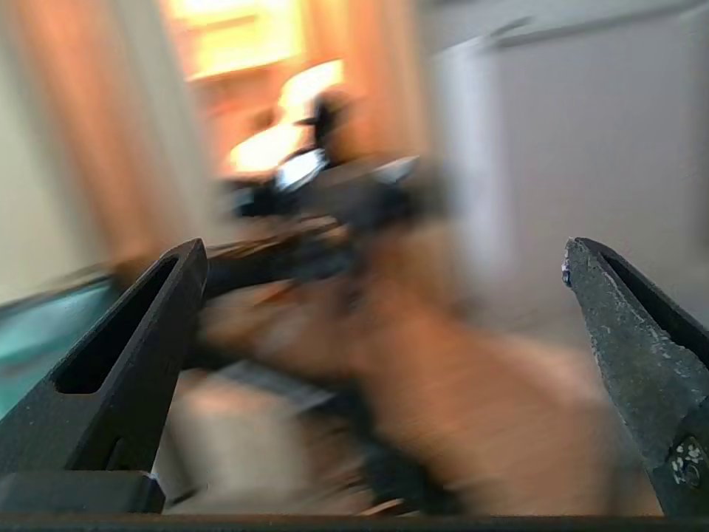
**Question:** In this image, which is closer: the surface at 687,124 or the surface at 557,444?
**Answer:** The surface at 557,444.

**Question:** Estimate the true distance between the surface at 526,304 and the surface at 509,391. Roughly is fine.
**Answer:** About 0.6 m.

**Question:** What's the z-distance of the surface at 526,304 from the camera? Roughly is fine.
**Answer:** About 2.1 m.

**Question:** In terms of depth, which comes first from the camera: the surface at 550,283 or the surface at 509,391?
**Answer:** The surface at 509,391.

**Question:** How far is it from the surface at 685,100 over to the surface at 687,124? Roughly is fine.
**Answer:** About 0.1 m.

